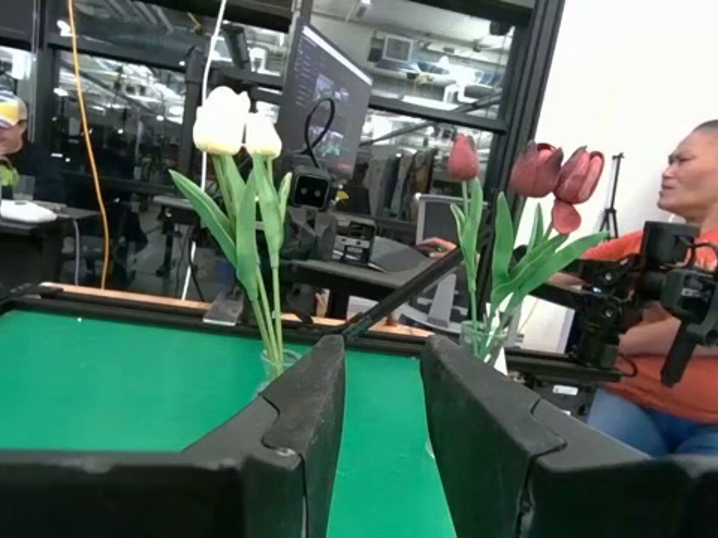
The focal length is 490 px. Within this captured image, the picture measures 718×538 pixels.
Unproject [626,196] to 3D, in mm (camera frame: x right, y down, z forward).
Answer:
(1847, -502, 3421)

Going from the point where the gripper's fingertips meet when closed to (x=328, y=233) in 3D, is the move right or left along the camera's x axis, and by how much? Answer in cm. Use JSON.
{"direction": "left", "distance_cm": 4.2}

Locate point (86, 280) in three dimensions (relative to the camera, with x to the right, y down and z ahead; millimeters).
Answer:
(-1396, 58, 2413)

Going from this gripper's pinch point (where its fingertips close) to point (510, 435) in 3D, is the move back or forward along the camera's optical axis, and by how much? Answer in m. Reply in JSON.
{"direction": "back", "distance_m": 0.046}

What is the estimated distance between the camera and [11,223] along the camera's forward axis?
1.765 meters

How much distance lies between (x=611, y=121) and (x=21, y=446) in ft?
12.190

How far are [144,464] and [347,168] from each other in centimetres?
168.1

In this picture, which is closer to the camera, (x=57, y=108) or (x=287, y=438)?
(x=287, y=438)

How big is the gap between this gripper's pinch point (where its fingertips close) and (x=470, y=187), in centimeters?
40.7

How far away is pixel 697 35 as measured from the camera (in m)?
2.997

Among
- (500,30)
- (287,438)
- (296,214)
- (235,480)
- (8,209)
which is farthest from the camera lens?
(500,30)

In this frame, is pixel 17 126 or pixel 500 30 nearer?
pixel 17 126

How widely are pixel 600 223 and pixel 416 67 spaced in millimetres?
1761

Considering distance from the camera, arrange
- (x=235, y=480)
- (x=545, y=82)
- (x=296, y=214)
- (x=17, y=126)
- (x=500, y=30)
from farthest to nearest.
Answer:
(x=500, y=30) > (x=17, y=126) > (x=545, y=82) > (x=296, y=214) > (x=235, y=480)

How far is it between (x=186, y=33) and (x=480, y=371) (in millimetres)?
3801

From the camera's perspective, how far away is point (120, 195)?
3.388 meters

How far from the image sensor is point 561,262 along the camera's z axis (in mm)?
405

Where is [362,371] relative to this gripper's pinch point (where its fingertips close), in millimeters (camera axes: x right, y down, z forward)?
(-1, 128, 589)

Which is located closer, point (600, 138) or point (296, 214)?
point (296, 214)

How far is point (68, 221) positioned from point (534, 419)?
7.652 ft

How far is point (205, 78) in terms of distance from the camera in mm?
1171

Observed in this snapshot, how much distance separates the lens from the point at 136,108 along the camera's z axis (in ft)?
10.936

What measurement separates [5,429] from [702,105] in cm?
378.8

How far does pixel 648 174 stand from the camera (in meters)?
3.317

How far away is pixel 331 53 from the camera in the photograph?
1.321 metres

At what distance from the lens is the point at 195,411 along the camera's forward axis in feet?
1.636

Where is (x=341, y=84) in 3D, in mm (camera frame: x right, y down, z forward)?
(-53, -548, 1442)
